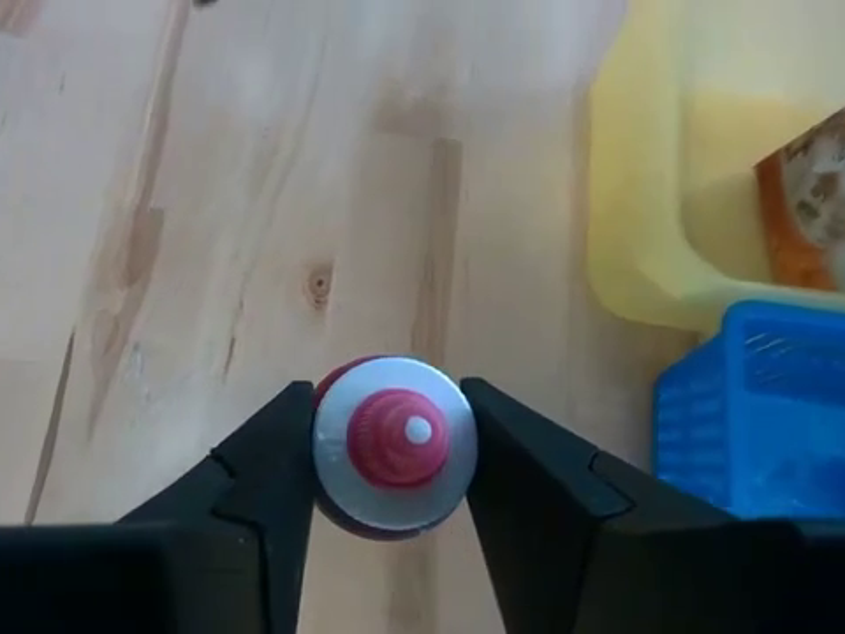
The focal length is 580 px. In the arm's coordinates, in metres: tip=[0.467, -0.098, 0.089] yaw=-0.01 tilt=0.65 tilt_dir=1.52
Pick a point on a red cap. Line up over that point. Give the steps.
Red cap: pixel (400, 425)
Going straight down, the gripper lands at: (401, 411)
Offset right in the picture ≈ -0.003 m
Offset up in the picture ≈ -0.004 m
Picture right, in the arm's axes = (cos(yaw), sin(yaw)) = (cos(-0.01), sin(-0.01)) = (1.000, -0.010)
Picture up, in the arm's axes = (-sin(yaw), cos(yaw)) = (0.010, 1.000)
Move = offset right × picture right + offset up × picture up = -0.003 × (1.000, -0.010) + (-0.004) × (0.010, 1.000) = (-0.003, -0.004) m
Target = tip + move = (0.467, -0.098) + (-0.003, -0.004) = (0.464, -0.102) m
Distance to move = √((-0.003)² + (-0.004)²) = 0.005 m
Lined up to begin with (within 0.02 m)? 0.005 < 0.02, so yes
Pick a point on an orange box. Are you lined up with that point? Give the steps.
Orange box: pixel (833, 178)
Going straight down, the gripper lands at: (401, 411)
Offset right in the picture ≈ 0.156 m
Offset up in the picture ≈ 0.087 m
Picture right, in the arm's axes = (cos(yaw), sin(yaw)) = (cos(-0.01), sin(-0.01)) = (1.000, -0.010)
Picture up, in the arm's axes = (-sin(yaw), cos(yaw)) = (0.010, 1.000)
Move = offset right × picture right + offset up × picture up = 0.156 × (1.000, -0.010) + 0.087 × (0.010, 1.000) = (0.157, 0.085) m
Target = tip + move = (0.467, -0.098) + (0.157, 0.085) = (0.624, -0.013) m
Distance to move = √(0.157² + 0.085²) = 0.179 m
Lined up (within 0.02 m)? 0.179 ≥ 0.02, so no
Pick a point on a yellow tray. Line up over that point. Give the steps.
Yellow tray: pixel (727, 71)
Going straight down, the gripper lands at: (401, 411)
Offset right in the picture ≈ 0.155 m
Offset up in the picture ≈ 0.158 m
Picture right, in the arm's axes = (cos(yaw), sin(yaw)) = (cos(-0.01), sin(-0.01)) = (1.000, -0.010)
Picture up, in the arm's axes = (-sin(yaw), cos(yaw)) = (0.010, 1.000)
Move = offset right × picture right + offset up × picture up = 0.155 × (1.000, -0.010) + 0.158 × (0.010, 1.000) = (0.157, 0.156) m
Target = tip + move = (0.467, -0.098) + (0.157, 0.156) = (0.624, 0.058) m
Distance to move = √(0.157² + 0.156²) = 0.221 m
Lined up to begin with (within 0.02 m)? 0.221 ≥ 0.02, so no
